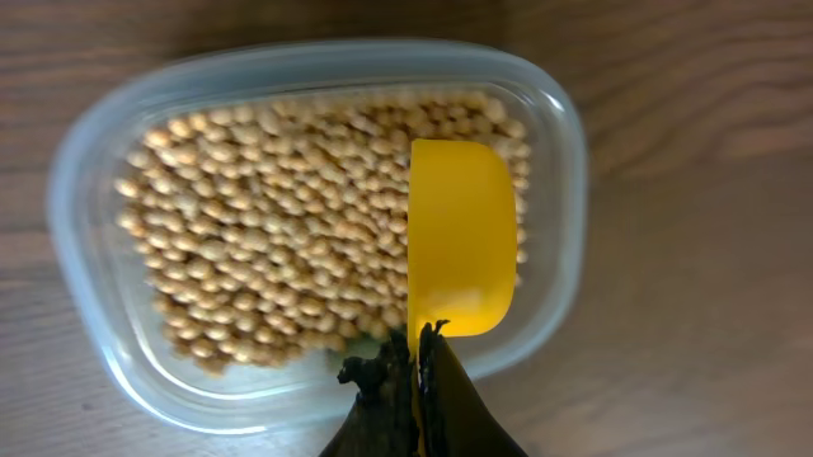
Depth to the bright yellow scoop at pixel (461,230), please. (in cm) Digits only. 11.2
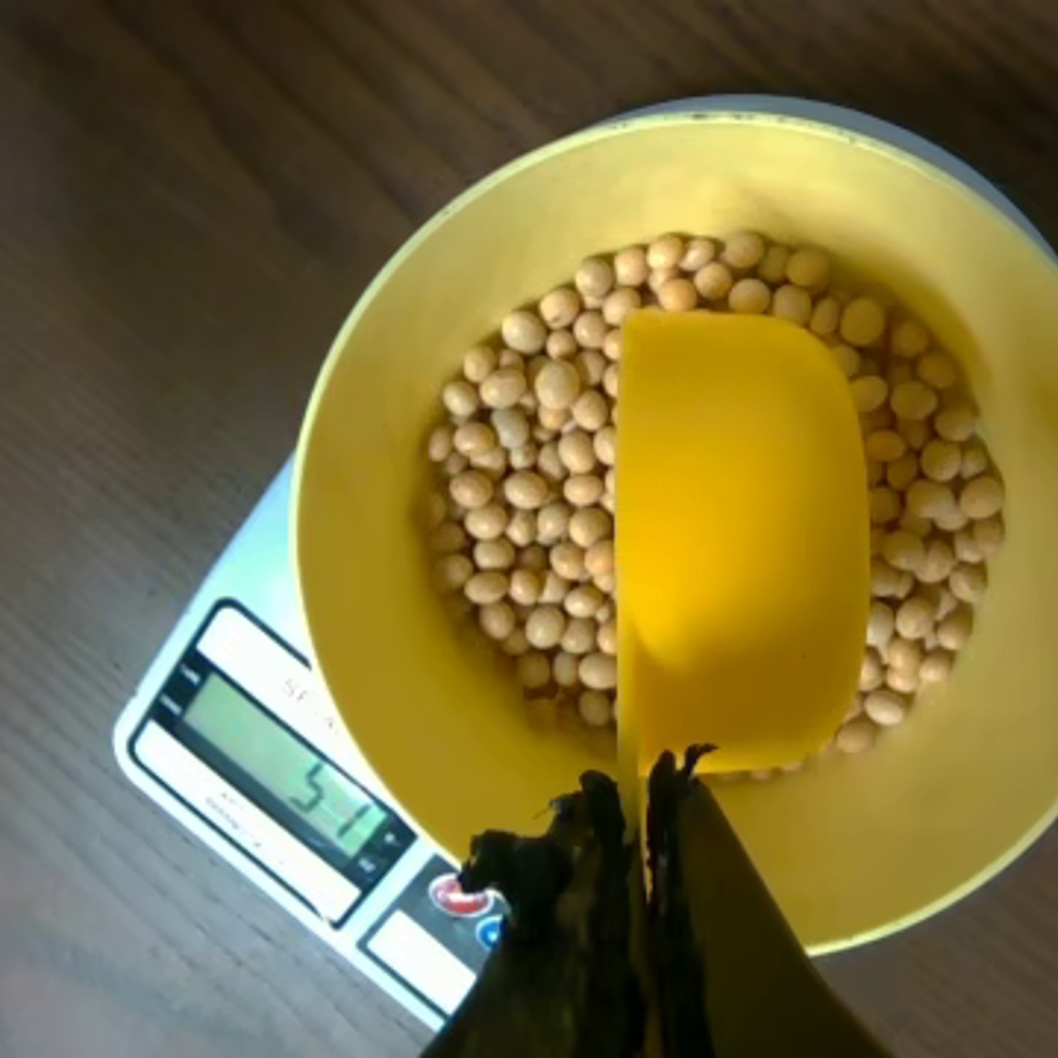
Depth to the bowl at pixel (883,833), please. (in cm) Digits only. 15.0
